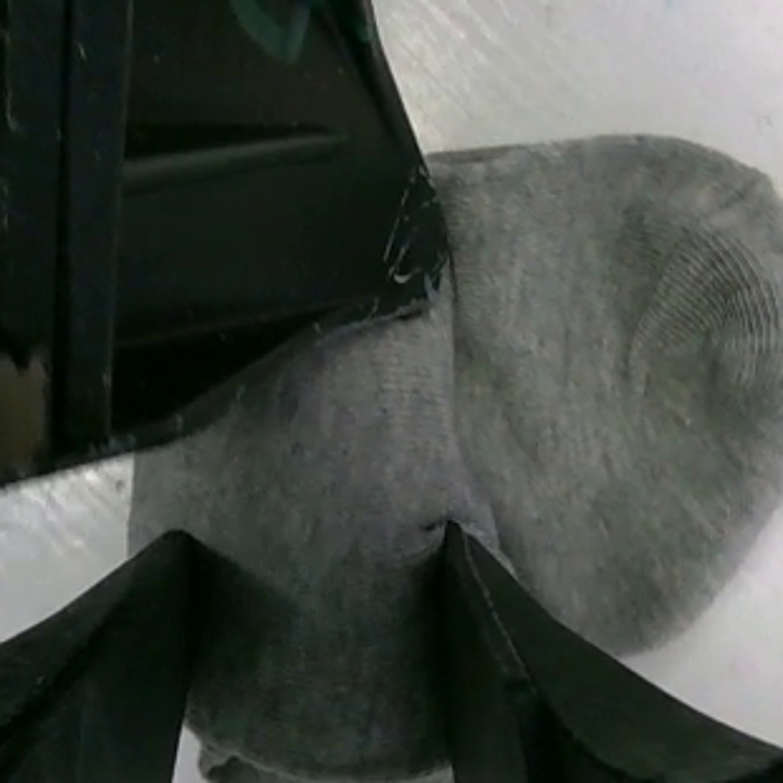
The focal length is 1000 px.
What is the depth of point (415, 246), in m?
0.13
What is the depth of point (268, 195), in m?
0.10
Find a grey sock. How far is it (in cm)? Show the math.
Pixel: (607, 407)
Endpoints: (206, 745), (767, 185)
Size in the image = √((767 − 206)² + (745 − 185)²) = 793 px
True size ≈ 11.1 cm
Depth = focal length × true size / size in the image = 1000 × 11.1 / 793 = 14.0 cm
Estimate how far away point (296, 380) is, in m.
0.13
